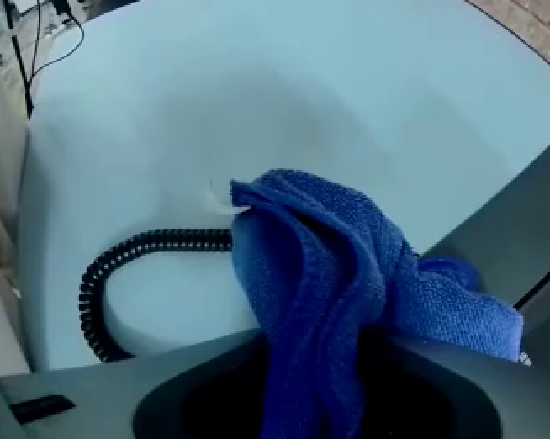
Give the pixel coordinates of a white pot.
no white pot in view

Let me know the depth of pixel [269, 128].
about 19.5 centimetres

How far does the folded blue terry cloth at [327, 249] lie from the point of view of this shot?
about 9.3 centimetres

